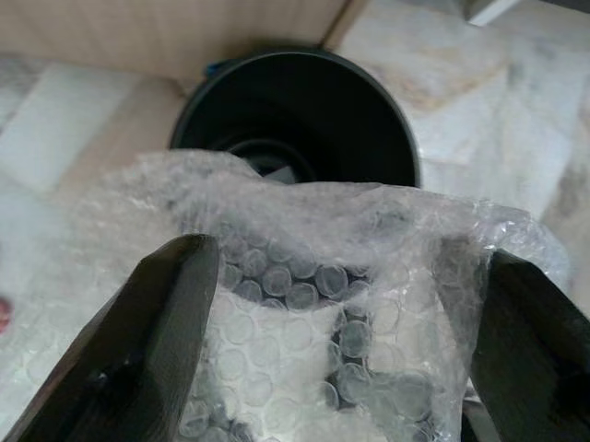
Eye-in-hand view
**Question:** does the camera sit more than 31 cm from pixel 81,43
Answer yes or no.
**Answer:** Yes

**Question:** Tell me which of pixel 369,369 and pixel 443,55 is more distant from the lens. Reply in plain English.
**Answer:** Pixel 443,55, by depth.

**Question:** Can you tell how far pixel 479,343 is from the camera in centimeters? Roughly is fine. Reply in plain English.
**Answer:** I'd estimate 8 cm.

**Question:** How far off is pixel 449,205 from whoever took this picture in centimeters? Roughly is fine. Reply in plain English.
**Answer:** 10 cm or so.

